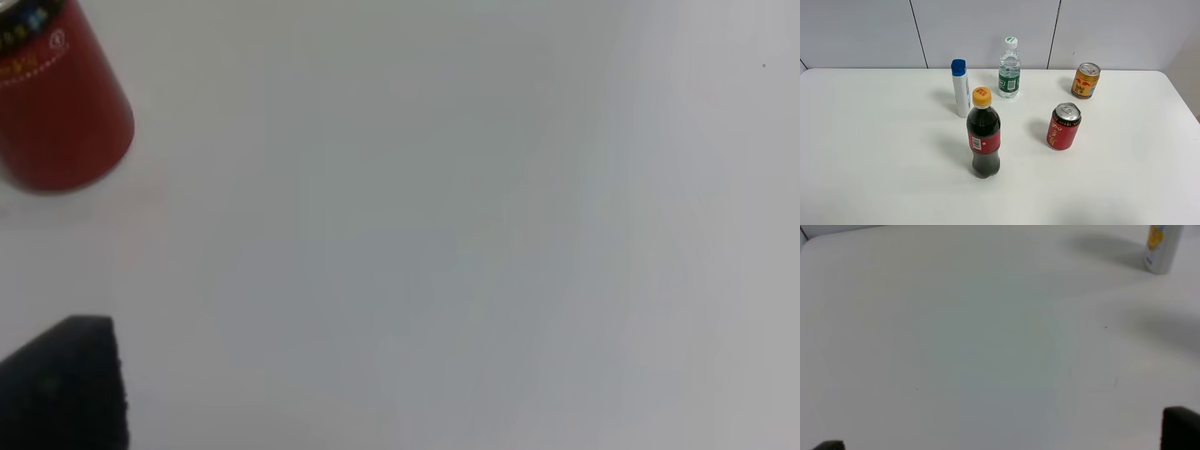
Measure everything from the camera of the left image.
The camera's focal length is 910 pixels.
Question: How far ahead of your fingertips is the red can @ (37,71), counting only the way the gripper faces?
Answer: 26.2 centimeters

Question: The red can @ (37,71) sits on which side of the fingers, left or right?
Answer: left

